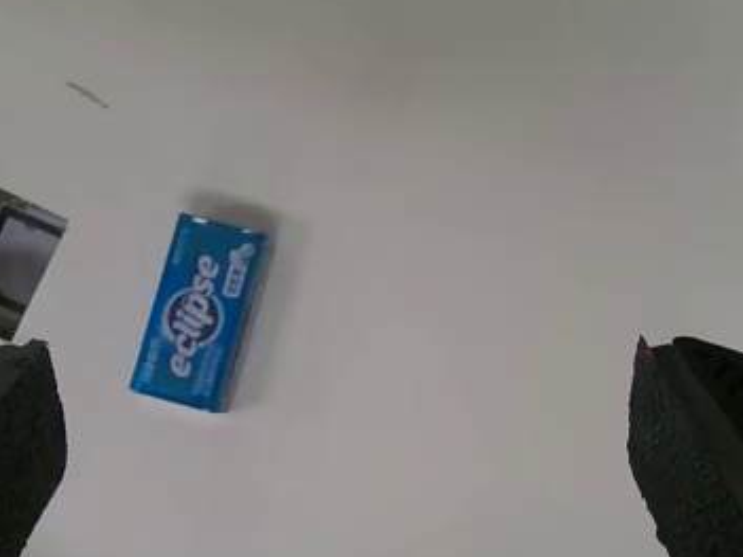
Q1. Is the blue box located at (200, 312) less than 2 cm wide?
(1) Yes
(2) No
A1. 2

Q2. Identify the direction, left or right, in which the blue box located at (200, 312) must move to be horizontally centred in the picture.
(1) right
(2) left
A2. 1

